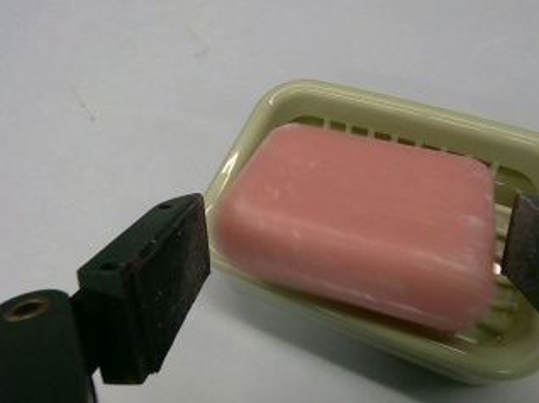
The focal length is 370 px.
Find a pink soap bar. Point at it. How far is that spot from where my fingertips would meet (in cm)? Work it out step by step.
Where the fingertips would meet: pixel (353, 221), depth ≈ 11.2 cm
Pink soap bar: pixel (353, 217), depth ≈ 10.9 cm
Ahead = object depth - fingertip depth = 10.9 - 11.2 = -0.3 cm
Right of the fingertips ≈ 0.0 cm
Down from the fingertips ≈ -0.1 cm
Distance = sqrt(ahead^2 + right^2 + down^2) = sqrt((-0.3)^2 + 0.0^2 + (-0.1)^2) = 0.3 cm
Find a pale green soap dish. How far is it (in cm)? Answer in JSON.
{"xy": [495, 353], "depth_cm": 10.2}
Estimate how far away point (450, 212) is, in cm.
10.6
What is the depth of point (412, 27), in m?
0.202
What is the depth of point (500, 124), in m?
0.133
